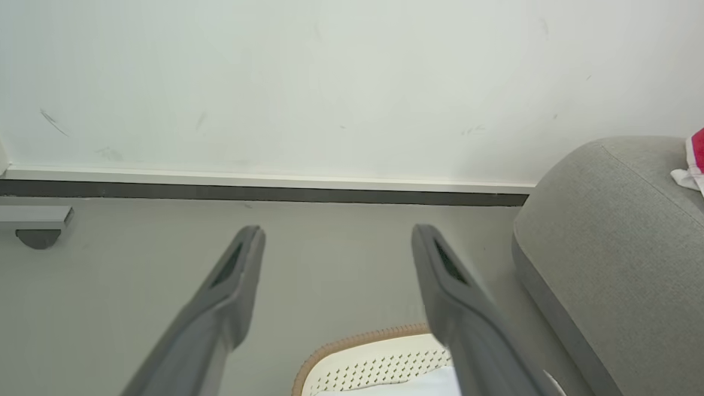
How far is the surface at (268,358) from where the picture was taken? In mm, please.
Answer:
542 millimeters.
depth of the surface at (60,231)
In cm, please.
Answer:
It's about 62.5 centimeters away.
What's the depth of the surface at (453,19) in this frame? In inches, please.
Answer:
26.2 inches or so.
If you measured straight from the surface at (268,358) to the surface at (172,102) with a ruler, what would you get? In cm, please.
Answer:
My estimate is 47.9 centimeters.
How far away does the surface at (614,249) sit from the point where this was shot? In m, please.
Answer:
Depth: 0.519 meters.
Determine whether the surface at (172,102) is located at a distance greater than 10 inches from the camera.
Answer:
Yes
